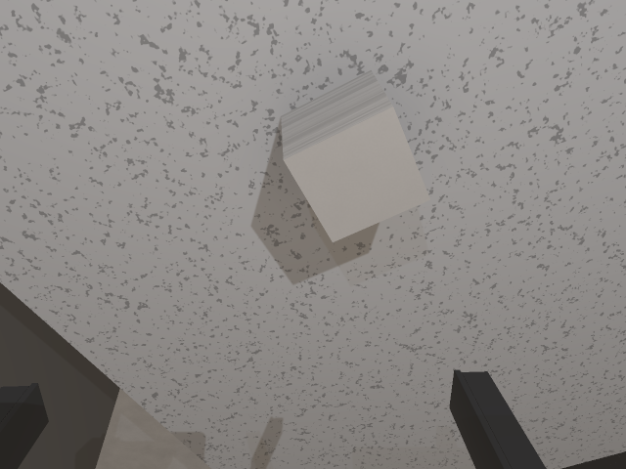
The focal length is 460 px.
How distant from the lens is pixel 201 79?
0.197 m

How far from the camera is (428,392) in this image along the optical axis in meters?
0.342

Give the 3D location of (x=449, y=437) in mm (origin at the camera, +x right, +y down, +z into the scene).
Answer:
(113, 168, 381)

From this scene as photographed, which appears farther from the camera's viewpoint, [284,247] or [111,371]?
[111,371]

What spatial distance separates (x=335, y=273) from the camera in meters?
0.267

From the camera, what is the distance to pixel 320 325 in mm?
292

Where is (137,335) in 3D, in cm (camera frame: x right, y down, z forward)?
(-10.8, 6.2, 28.4)

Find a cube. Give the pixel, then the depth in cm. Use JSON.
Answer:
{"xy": [351, 157], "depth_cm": 17.5}

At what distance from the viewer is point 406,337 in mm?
305

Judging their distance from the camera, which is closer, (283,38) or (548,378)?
(283,38)

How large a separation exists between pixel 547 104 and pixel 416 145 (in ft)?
0.206

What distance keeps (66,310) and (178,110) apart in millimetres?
144

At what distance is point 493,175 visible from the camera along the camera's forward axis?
237mm

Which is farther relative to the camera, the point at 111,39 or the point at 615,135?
the point at 615,135

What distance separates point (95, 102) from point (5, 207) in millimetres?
76

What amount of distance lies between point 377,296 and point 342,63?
141 millimetres

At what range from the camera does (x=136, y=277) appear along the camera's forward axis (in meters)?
0.258

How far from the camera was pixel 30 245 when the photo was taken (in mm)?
240
